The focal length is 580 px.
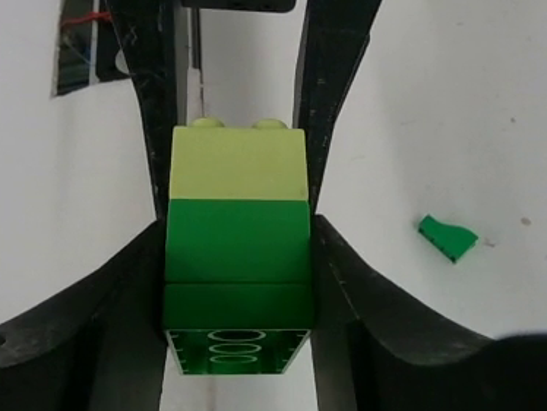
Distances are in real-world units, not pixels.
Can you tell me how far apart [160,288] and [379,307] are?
0.176 feet

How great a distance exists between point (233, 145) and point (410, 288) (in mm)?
255

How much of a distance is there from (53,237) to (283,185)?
33.6 centimetres

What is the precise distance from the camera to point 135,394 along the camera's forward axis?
0.326 feet

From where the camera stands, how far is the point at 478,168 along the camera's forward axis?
1.253 feet

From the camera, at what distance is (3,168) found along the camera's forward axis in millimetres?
456

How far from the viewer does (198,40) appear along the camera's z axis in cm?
45.9

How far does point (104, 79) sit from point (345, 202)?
224mm

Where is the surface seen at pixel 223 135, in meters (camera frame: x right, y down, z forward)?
(-0.012, -0.017, 0.140)

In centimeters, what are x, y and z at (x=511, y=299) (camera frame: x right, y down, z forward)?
(14.2, 5.6, 35.3)

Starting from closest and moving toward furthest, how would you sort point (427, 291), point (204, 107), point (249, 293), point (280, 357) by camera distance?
point (249, 293)
point (280, 357)
point (427, 291)
point (204, 107)

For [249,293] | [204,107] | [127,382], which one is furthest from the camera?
[204,107]

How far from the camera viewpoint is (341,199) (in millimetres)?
394

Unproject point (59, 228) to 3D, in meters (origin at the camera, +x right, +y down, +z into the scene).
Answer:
(-0.159, 0.017, 0.428)

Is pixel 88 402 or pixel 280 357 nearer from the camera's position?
pixel 88 402

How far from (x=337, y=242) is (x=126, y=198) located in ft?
1.07

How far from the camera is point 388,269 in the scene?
1.225 feet

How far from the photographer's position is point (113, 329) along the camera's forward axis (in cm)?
8.6

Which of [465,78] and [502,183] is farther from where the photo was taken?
[465,78]

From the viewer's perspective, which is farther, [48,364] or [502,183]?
[502,183]

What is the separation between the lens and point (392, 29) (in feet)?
1.40

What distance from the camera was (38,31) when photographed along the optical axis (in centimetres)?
49.6

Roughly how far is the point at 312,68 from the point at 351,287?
0.234ft
